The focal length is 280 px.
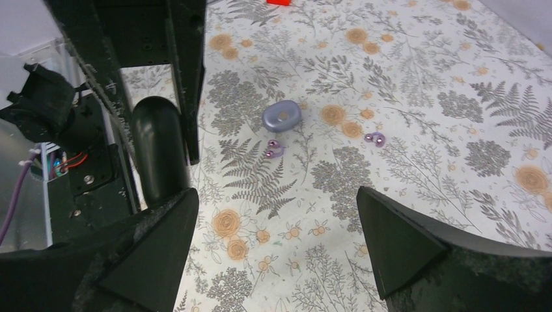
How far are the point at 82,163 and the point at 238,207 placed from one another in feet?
0.920

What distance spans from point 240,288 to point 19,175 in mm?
421

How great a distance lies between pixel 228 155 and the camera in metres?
0.451

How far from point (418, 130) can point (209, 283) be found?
0.377 meters

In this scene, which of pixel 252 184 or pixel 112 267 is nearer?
pixel 112 267

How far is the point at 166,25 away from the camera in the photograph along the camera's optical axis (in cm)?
14.5

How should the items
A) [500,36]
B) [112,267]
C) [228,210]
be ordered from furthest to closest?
[500,36], [228,210], [112,267]

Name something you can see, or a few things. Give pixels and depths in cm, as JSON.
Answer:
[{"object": "purple case", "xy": [281, 116], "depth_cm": 43.8}]

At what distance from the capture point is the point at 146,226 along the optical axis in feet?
0.307

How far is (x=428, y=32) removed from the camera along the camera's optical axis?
1.678 ft

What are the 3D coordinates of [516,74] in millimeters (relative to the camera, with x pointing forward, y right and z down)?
(454, 388, -139)

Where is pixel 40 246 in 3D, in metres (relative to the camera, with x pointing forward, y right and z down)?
(0.421, -0.361, 0.131)

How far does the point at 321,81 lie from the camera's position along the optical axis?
1.612 feet

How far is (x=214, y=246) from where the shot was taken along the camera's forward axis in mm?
392

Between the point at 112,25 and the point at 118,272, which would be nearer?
the point at 118,272

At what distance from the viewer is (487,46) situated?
48.4cm

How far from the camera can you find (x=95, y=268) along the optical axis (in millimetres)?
67
